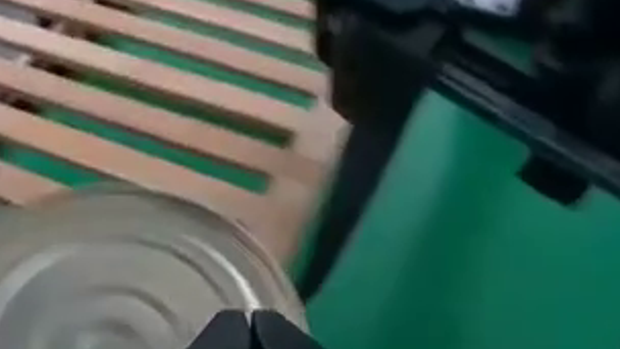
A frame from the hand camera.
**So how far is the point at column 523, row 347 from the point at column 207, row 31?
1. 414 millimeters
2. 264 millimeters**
2

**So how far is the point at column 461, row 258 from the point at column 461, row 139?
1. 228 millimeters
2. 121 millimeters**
2

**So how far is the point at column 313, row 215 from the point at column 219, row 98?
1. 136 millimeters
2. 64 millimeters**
2

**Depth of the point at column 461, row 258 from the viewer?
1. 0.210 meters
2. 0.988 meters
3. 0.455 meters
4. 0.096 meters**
3

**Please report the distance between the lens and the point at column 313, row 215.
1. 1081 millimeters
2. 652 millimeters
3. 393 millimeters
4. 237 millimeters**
4

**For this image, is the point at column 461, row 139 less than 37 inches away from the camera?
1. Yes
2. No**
1

